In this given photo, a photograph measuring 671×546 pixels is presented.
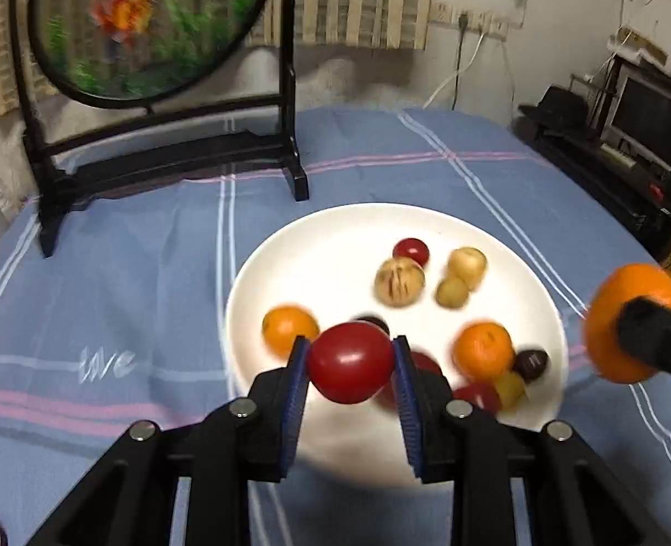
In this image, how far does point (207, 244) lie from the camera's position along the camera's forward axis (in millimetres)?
320

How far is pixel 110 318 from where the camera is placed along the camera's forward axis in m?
0.242

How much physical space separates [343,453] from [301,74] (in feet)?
3.402

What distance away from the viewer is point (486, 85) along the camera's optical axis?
3.389ft

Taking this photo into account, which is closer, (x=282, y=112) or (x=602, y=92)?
(x=282, y=112)

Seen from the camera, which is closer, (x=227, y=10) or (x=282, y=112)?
(x=227, y=10)

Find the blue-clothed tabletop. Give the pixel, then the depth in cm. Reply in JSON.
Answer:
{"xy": [129, 294], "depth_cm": 26.3}

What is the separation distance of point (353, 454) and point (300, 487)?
0.040 meters

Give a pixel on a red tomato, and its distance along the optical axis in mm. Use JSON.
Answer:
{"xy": [350, 370], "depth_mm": 103}

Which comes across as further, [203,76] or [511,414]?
[203,76]

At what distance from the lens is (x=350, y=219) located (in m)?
0.314

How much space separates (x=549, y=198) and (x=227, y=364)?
443 mm

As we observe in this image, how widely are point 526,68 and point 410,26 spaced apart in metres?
0.605

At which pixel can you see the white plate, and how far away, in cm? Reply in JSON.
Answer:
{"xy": [328, 245], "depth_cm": 30.3}

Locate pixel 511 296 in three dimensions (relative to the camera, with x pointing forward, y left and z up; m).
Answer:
(0.268, -0.154, -0.022)

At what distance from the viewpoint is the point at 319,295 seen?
0.896ft

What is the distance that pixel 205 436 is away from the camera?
0.221ft

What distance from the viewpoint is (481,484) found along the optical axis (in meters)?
0.052

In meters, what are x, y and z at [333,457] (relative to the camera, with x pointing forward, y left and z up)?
(0.164, 0.002, -0.100)

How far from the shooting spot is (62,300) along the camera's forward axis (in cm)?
25.4
